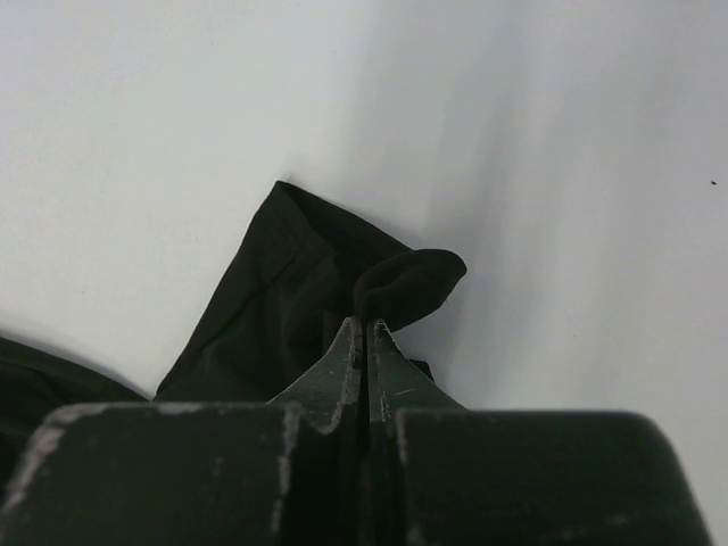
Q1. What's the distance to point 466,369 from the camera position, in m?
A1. 0.196

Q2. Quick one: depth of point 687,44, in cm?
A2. 17.1

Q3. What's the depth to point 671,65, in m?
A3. 0.173

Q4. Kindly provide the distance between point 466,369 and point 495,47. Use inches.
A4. 5.5

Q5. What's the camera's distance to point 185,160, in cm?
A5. 23.3

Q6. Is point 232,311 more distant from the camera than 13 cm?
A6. yes

